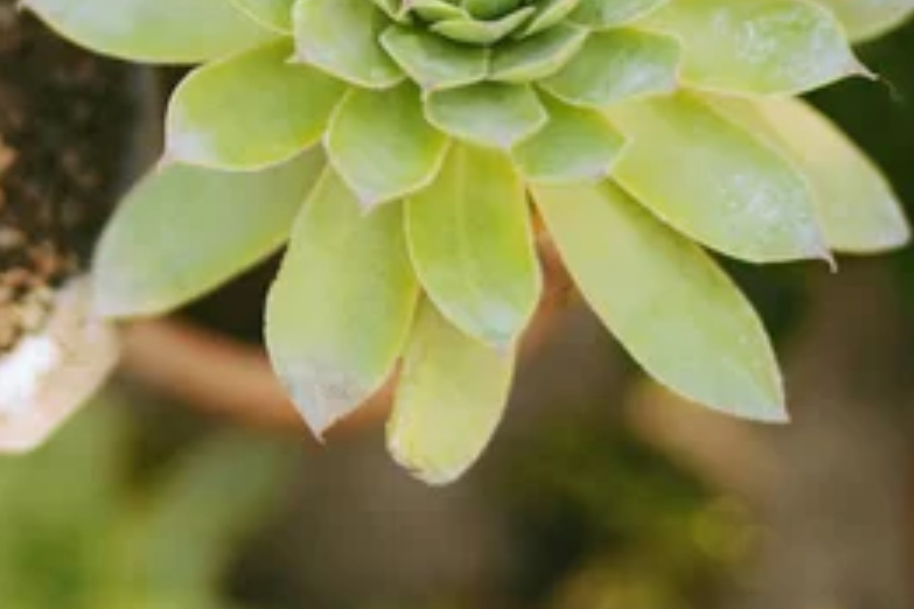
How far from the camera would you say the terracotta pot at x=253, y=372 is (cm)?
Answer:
About 48.0 cm
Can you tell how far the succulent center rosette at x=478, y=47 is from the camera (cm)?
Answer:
About 37.8 cm
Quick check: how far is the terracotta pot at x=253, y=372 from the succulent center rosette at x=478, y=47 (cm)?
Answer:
About 12.0 cm
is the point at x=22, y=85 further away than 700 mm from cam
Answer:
No
